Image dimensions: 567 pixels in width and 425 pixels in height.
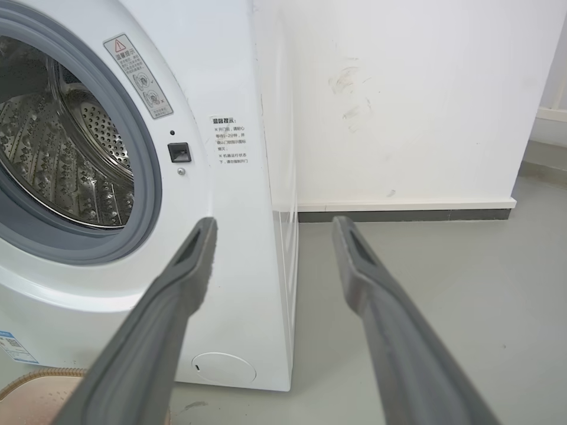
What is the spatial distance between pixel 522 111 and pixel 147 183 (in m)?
0.98

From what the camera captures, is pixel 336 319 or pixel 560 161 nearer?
pixel 336 319

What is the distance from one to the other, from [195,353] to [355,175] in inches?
27.75

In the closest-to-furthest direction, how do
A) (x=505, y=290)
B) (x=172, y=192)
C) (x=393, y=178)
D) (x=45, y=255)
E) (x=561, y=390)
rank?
(x=172, y=192) < (x=45, y=255) < (x=561, y=390) < (x=505, y=290) < (x=393, y=178)

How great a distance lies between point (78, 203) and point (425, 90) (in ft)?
3.05

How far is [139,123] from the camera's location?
0.31 m

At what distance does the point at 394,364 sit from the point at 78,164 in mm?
826

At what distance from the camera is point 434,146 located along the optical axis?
88.3 centimetres

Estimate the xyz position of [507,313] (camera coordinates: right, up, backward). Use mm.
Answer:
(522, -235, -688)

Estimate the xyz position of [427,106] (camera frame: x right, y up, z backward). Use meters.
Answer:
(0.405, 0.299, -0.829)

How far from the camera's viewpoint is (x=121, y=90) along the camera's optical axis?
29.3cm

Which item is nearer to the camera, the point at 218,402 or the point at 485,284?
the point at 218,402

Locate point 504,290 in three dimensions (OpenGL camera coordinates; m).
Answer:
(0.555, -0.197, -0.746)

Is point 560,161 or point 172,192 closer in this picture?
point 172,192

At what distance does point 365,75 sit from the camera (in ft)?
2.64

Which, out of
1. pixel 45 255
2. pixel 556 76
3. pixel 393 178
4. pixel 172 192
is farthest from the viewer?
pixel 556 76

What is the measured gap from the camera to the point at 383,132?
2.884 ft

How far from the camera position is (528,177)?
1240 millimetres

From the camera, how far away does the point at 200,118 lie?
0.28 metres

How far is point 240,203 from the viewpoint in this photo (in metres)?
0.33

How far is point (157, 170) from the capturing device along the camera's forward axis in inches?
13.41

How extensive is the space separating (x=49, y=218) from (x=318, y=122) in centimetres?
71.0

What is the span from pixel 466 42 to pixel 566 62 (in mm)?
807
